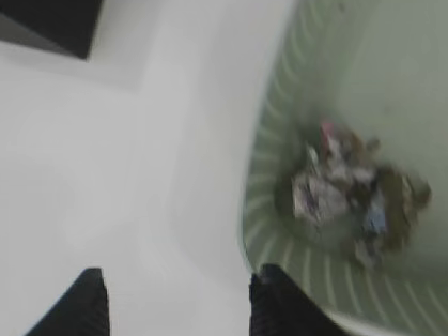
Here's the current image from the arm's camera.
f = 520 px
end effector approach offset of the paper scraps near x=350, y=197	13.2 centimetres
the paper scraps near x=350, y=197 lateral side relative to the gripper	Right
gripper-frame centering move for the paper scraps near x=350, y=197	8.9 centimetres right / 4.7 centimetres down
